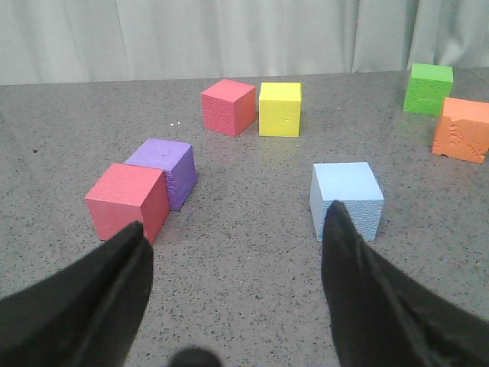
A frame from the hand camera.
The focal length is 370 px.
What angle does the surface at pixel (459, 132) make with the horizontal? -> 89 degrees
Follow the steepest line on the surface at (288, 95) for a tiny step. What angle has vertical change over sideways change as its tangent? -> 3 degrees
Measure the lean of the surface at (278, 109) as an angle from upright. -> 2 degrees
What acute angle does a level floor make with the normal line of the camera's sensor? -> 39 degrees
